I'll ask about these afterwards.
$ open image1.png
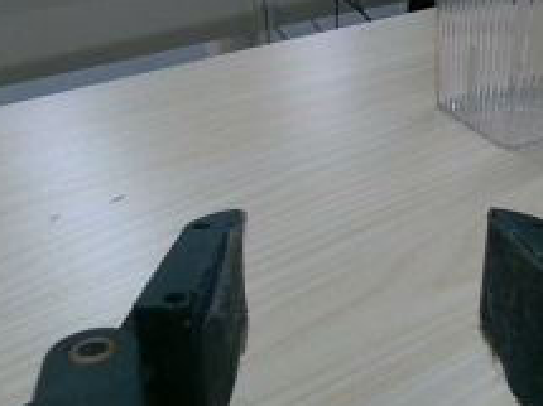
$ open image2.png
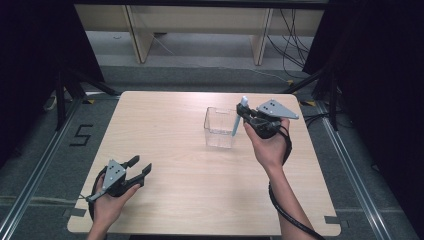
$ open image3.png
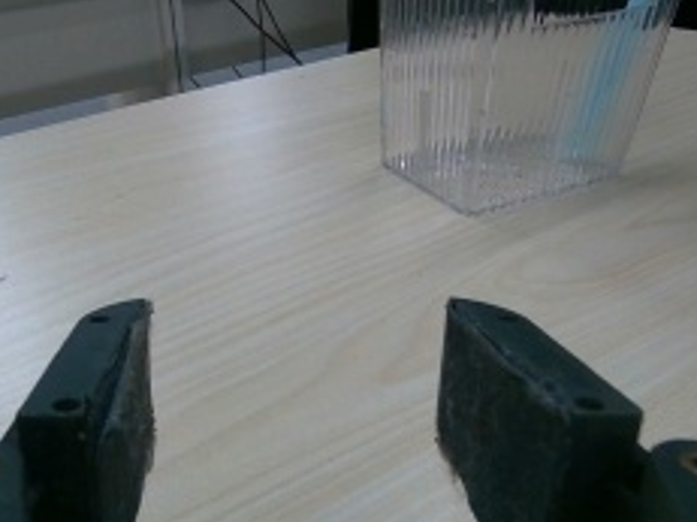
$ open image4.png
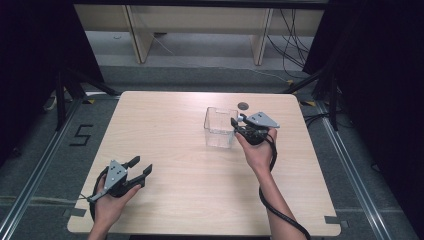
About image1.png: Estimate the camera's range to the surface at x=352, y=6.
Its depth is about 1.638 meters.
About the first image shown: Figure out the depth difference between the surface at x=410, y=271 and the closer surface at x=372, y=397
Estimated 0.051 meters.
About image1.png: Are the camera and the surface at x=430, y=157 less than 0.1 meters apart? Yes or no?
No.
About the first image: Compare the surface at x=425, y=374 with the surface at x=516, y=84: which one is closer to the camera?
The surface at x=425, y=374 sits closer.
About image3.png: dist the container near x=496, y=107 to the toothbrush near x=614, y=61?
About 0.061 meters.
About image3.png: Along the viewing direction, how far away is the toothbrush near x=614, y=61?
0.317 meters from the camera.
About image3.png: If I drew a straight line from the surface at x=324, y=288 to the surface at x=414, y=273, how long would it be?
0.039 meters
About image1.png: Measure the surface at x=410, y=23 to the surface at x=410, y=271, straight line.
0.386 meters or so.
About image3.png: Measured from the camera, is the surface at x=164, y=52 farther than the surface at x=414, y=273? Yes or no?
Yes.
